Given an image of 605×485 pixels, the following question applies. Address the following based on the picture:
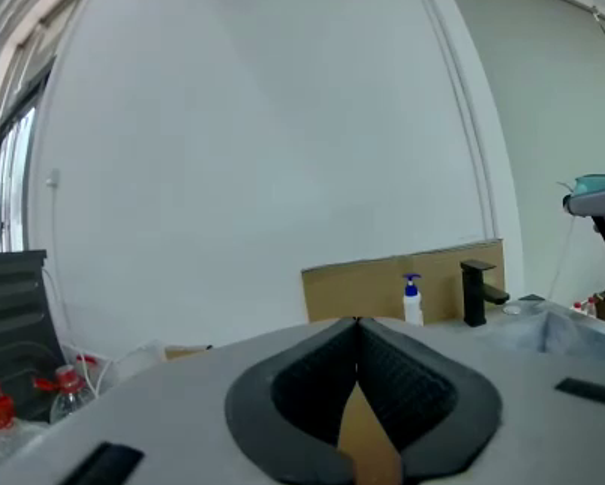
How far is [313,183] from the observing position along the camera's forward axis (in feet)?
2.141

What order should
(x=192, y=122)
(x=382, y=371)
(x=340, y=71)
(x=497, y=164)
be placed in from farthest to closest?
(x=192, y=122) → (x=340, y=71) → (x=497, y=164) → (x=382, y=371)

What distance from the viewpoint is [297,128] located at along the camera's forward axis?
64.7 centimetres

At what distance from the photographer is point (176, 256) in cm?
76.9

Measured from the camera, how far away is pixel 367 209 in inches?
24.74

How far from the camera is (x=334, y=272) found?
64.8cm

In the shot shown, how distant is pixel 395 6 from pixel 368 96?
0.457 metres

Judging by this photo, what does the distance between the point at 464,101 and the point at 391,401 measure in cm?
84.0

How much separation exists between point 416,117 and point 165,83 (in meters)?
0.958

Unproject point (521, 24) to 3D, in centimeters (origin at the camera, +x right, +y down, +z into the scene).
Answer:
(111.0, -114.4, 49.0)

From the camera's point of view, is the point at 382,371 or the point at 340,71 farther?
the point at 340,71

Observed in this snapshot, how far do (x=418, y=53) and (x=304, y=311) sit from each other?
94.5 centimetres

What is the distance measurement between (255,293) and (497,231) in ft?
2.532

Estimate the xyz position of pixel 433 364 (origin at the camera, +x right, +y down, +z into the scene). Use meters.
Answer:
(0.040, 0.041, 0.063)

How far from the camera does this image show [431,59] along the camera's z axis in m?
0.534

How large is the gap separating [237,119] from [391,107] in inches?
19.65

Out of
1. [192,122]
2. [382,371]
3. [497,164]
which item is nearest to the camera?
[382,371]

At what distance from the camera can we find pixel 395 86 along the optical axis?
22.54 inches

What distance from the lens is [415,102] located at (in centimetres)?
56.6

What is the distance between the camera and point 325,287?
65.7cm

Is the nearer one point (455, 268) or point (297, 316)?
point (455, 268)

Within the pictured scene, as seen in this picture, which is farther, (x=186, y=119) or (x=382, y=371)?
(x=186, y=119)

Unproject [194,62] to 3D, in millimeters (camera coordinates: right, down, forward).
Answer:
(-458, -664, 704)
